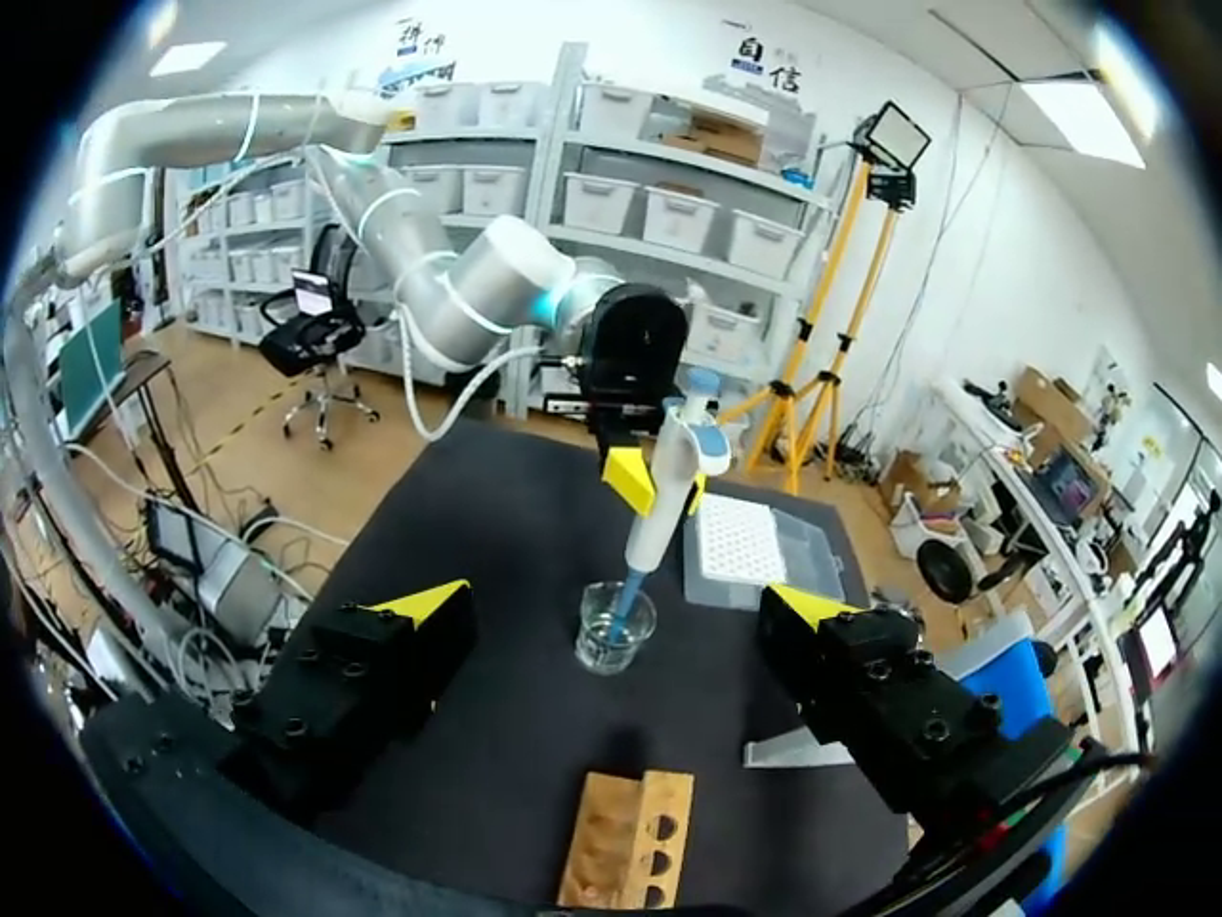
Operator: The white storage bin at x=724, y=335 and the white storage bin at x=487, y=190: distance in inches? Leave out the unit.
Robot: 47.0
